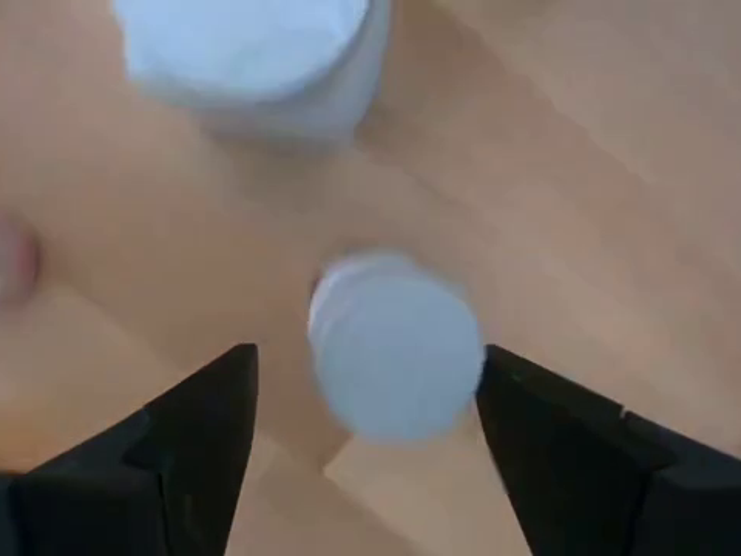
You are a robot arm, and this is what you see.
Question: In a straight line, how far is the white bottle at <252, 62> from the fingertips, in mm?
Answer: 66mm.

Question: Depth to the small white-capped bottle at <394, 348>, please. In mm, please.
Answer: 89mm.

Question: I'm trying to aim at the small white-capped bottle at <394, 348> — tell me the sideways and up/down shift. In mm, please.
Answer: Right 2mm; up 13mm.

